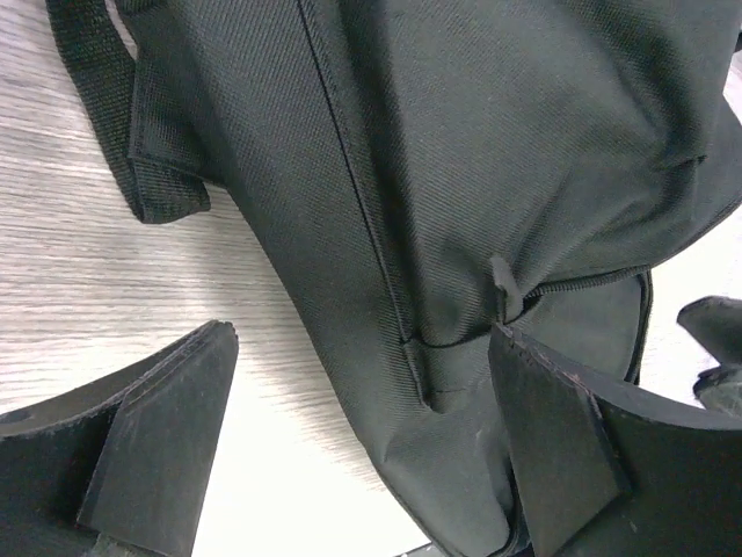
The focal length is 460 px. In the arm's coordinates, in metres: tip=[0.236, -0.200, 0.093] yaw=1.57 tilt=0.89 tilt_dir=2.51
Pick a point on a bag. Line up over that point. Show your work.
Bag: at (465, 179)
Going straight down, the gripper lands at: (337, 325)
Error right in the picture ≈ 0.030 m
Error up in the picture ≈ 0.051 m
Picture right, in the arm's axes = (cos(yaw), sin(yaw)) = (cos(1.57), sin(1.57)) = (0.001, 1.000)
Picture up, in the arm's axes = (-sin(yaw), cos(yaw)) = (-1.000, 0.001)
Move = error right × picture right + error up × picture up = 0.030 × (0.001, 1.000) + 0.051 × (-1.000, 0.001) = (-0.051, 0.030) m
Target = tip + move = (0.236, -0.200) + (-0.051, 0.030) = (0.185, -0.170) m
Length of the move = √((-0.051)² + 0.030²) = 0.059 m
Lined up to begin with (within 0.02 m)? 0.059 ≥ 0.02, so no
